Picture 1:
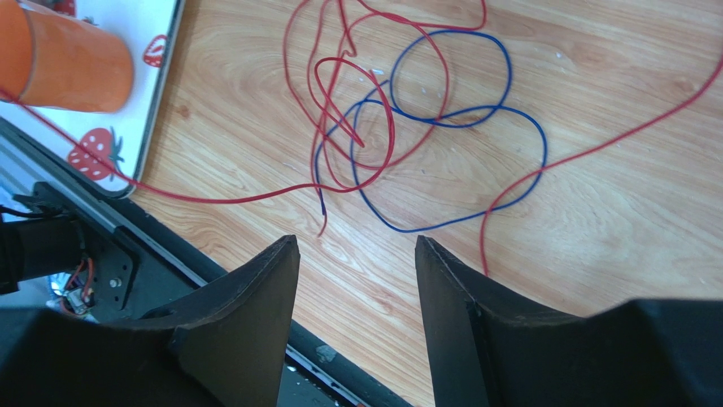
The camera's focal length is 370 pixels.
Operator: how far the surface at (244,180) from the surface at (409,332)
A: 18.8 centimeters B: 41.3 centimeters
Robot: A: 18.8 centimeters
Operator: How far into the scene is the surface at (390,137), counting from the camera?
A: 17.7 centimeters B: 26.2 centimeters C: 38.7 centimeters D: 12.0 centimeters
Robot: B: 26.2 centimeters
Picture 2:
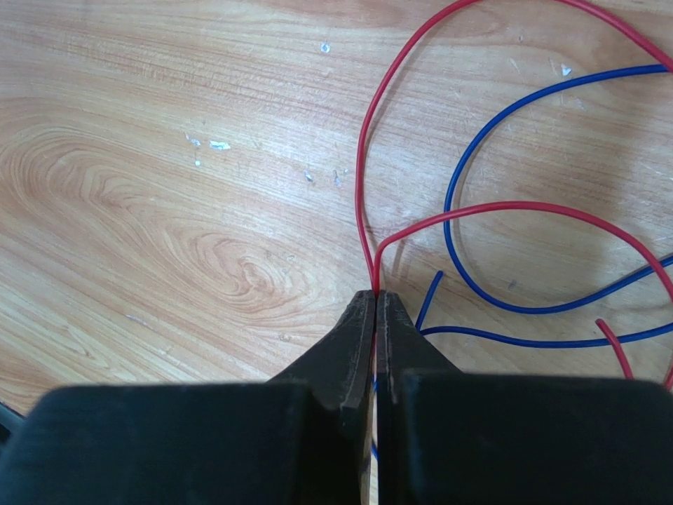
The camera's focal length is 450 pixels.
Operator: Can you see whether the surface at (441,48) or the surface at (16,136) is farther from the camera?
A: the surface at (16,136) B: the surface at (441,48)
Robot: A: the surface at (16,136)
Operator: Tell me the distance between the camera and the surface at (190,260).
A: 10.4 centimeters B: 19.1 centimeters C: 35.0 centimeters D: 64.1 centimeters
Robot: B: 19.1 centimeters
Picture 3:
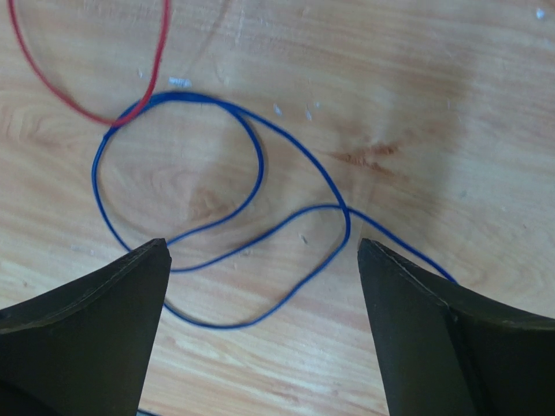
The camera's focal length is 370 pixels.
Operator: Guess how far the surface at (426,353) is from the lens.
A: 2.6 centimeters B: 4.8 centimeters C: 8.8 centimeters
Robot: C: 8.8 centimeters
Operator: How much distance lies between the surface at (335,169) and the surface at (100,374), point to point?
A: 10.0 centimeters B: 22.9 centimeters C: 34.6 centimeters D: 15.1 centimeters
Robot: A: 10.0 centimeters
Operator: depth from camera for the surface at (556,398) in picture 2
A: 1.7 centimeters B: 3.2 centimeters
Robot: B: 3.2 centimeters
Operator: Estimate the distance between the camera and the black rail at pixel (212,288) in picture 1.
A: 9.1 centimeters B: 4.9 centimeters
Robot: A: 9.1 centimeters
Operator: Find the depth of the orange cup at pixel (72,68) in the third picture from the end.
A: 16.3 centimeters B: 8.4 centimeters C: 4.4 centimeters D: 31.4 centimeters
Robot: D: 31.4 centimeters
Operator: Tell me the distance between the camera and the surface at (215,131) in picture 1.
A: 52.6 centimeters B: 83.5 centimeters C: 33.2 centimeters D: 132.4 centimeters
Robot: C: 33.2 centimeters
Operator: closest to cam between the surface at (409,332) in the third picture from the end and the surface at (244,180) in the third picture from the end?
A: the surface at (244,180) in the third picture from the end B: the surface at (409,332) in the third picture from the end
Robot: B: the surface at (409,332) in the third picture from the end
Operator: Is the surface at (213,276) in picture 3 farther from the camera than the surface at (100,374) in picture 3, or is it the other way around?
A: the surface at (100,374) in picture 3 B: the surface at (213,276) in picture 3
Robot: B: the surface at (213,276) in picture 3
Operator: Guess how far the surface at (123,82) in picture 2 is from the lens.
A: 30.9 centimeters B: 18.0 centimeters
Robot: B: 18.0 centimeters
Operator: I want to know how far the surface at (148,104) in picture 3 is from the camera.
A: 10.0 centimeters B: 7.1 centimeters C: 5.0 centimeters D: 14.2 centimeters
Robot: D: 14.2 centimeters
